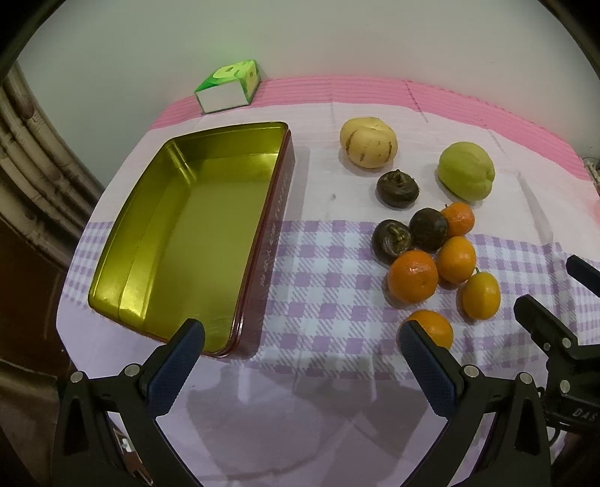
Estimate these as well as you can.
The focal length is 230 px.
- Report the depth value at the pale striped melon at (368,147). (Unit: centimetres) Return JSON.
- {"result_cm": 20.1}
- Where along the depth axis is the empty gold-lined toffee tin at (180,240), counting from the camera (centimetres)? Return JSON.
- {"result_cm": 22.1}
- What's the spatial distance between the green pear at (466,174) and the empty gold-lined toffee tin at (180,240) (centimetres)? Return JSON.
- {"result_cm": 30.1}
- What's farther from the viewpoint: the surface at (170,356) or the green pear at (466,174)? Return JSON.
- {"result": "green pear at (466,174)"}
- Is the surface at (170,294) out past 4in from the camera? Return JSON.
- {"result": true}
